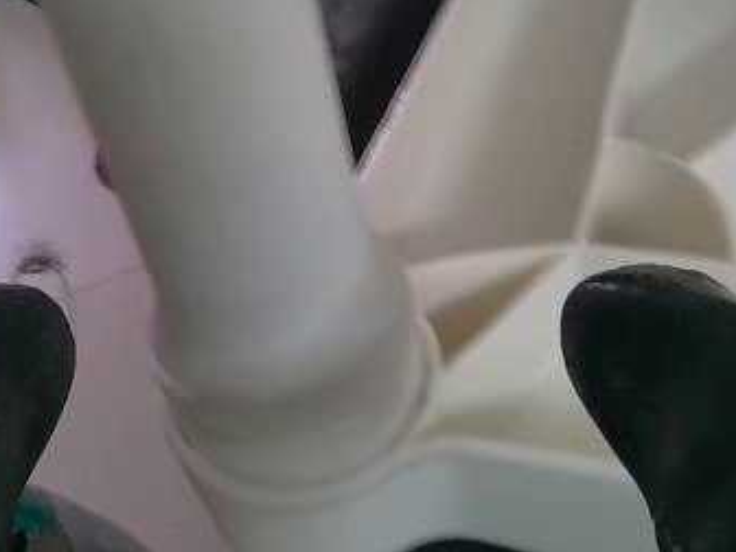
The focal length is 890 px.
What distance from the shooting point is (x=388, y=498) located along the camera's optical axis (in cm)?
16.9

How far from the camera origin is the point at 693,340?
0.089m

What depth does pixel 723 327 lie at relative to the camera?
8.8 cm

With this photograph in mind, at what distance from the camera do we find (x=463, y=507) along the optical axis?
0.170m

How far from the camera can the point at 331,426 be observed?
16.2 centimetres

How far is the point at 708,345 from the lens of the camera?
3.44 inches

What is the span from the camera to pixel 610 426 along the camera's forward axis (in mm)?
99

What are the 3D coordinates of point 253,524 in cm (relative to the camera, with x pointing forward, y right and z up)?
(17.0, -2.2, -4.7)

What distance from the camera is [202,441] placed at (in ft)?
0.548

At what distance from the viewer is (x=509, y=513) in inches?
6.67
